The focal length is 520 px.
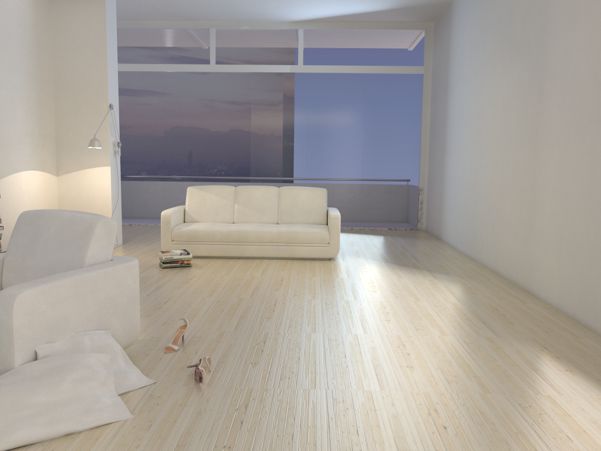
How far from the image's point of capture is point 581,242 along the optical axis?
3867mm

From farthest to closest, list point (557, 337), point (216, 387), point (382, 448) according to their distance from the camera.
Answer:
point (557, 337) > point (216, 387) > point (382, 448)

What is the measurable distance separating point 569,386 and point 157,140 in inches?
494

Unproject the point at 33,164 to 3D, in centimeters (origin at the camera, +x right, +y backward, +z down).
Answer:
(-320, -622, -73)

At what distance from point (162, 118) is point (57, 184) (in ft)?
24.1

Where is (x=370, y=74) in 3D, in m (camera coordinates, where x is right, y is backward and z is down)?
(1.22, -9.07, -2.63)

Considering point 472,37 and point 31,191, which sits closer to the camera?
point 31,191

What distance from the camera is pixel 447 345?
3.35 m

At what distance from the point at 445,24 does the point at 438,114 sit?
1.37 metres

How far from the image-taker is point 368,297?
14.9 ft

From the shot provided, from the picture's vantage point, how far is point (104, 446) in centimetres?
210

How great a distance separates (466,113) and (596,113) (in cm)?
326

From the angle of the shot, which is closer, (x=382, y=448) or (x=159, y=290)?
(x=382, y=448)

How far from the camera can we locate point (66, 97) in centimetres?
668

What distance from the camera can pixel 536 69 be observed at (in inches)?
185

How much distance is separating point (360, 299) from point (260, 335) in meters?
1.26

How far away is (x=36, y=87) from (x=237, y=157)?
361 inches

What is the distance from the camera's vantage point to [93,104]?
6682 mm

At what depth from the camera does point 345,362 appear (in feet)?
9.97

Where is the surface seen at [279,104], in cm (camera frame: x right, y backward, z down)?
(-37, -917, -214)

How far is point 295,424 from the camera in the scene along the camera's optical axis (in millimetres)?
2301

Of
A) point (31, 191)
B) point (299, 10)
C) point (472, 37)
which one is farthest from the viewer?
point (299, 10)

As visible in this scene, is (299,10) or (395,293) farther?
(299,10)
